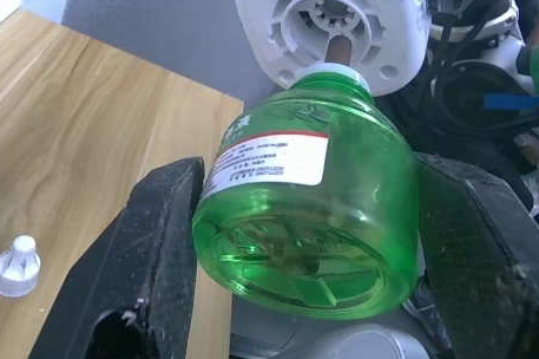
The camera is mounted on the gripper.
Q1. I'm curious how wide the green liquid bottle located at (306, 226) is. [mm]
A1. It's about 41 mm across.

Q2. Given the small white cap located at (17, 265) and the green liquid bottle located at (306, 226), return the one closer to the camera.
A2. The green liquid bottle is in front.

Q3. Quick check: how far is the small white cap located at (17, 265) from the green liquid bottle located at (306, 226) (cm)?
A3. Just about 27.0 cm.

